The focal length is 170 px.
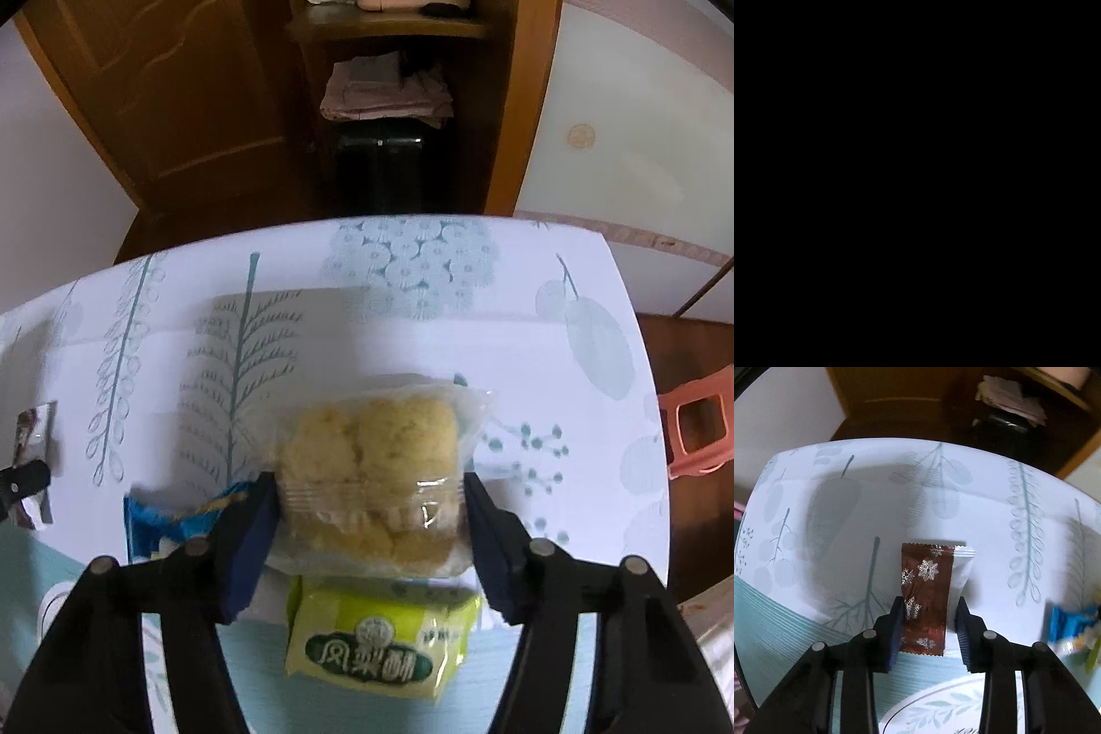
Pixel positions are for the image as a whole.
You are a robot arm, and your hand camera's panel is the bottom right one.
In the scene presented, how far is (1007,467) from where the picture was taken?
0.472 feet

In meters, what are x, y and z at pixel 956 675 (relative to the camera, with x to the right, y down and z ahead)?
(0.030, 0.099, 0.109)

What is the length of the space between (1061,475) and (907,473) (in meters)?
0.614

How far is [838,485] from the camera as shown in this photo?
149 millimetres

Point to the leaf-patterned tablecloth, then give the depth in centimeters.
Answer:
[843,508], 14.3 centimeters

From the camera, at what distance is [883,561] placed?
0.131 meters

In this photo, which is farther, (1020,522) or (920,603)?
(1020,522)

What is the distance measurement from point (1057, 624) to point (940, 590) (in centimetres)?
11.4

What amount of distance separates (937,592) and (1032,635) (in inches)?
3.78

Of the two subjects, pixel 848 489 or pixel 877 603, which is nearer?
pixel 877 603

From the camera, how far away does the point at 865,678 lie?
49mm

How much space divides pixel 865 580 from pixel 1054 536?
174 millimetres

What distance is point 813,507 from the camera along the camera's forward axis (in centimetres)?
14.6

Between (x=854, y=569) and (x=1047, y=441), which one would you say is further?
(x=1047, y=441)

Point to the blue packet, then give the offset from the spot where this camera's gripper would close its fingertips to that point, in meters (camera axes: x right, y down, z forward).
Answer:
(1066,621), offset (0.126, 0.022, -0.026)

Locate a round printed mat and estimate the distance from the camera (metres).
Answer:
(942, 706), 0.103 metres

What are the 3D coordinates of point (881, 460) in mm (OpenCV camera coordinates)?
(-35, -88, 151)

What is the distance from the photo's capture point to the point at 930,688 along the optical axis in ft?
0.354

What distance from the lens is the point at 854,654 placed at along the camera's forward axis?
0.062 metres

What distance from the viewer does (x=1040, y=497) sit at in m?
0.135
